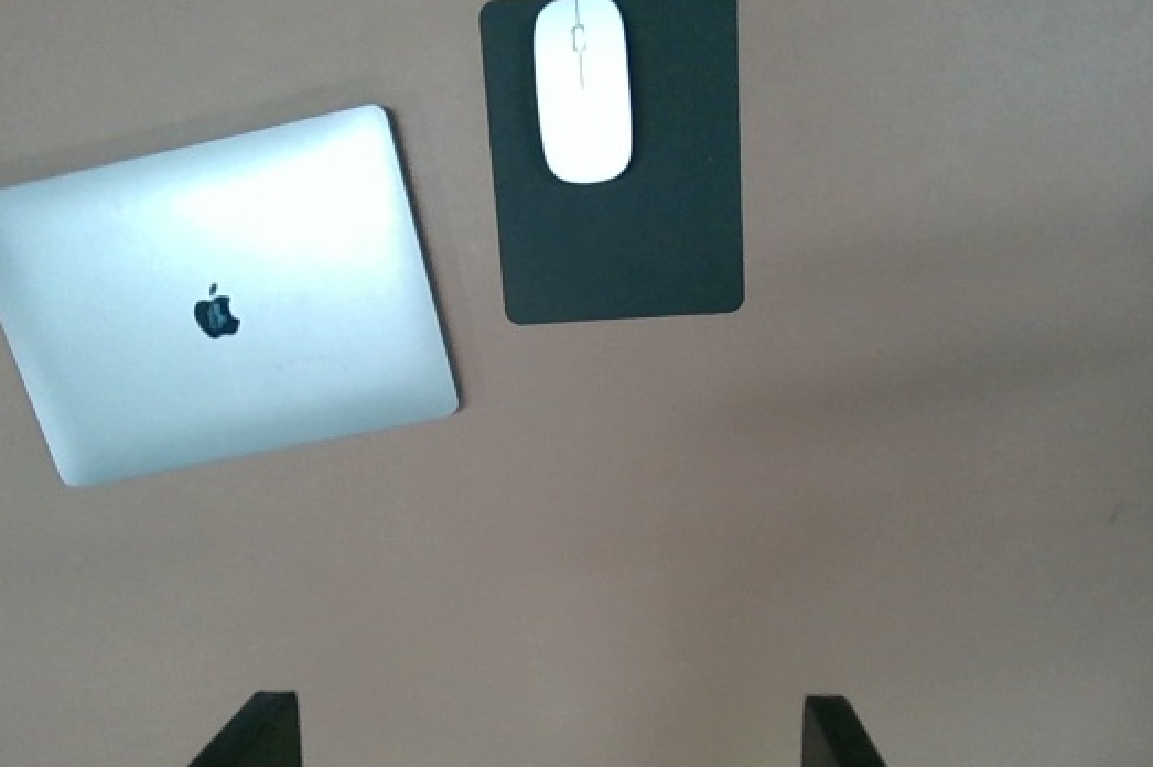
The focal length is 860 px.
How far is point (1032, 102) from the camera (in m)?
0.550
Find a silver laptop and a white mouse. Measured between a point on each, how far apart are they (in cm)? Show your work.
Silver laptop: pixel (217, 298), depth ≈ 59.0 cm
White mouse: pixel (580, 38), depth ≈ 52.8 cm
Difference in the image plane ≈ 29.6 cm
Depth difference = 59.0 - 52.8 = 6.2 cm
Straight-line distance = sqrt(difference in the image plane^2 + depth difference^2) = sqrt(29.6^2 + 6.2^2) = 30.2 cm
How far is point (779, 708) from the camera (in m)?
0.668
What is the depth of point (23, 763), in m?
0.699
